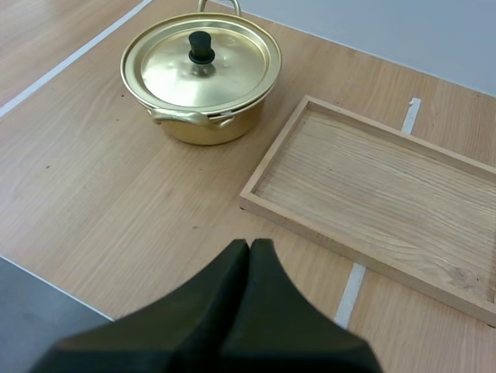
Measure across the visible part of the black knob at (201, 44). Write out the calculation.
Real size: about 3.4 cm
Opposite edges: (201, 31), (201, 64)
Size in the image = 64 - 31 = 33 px
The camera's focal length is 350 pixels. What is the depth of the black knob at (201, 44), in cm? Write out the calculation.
Distance from the camera = focal length * real size / size in the image = 350 * 3.4 / 33 = 36.1 cm
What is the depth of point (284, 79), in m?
0.476
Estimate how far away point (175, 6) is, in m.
0.556
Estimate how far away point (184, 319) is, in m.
0.063
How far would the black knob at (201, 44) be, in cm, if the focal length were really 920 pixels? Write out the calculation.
Distance from the camera = focal length * real size / size in the image = 920 * 3.4 / 33 = 94.8 cm
